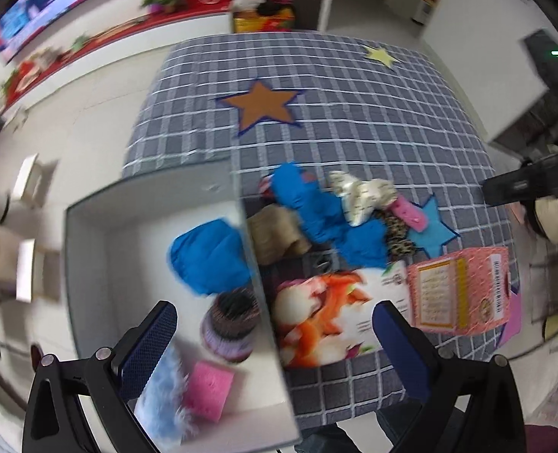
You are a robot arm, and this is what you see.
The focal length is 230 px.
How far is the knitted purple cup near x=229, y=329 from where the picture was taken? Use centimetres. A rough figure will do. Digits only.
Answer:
20
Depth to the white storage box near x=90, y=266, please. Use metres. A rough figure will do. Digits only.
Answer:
0.21
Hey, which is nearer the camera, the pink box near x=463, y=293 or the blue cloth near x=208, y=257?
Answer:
pink box
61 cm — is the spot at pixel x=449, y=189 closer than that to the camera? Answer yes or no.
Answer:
yes
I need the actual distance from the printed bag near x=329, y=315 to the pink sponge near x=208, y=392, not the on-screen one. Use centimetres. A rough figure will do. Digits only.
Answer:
16
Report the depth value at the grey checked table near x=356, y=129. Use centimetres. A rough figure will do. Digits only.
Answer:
35
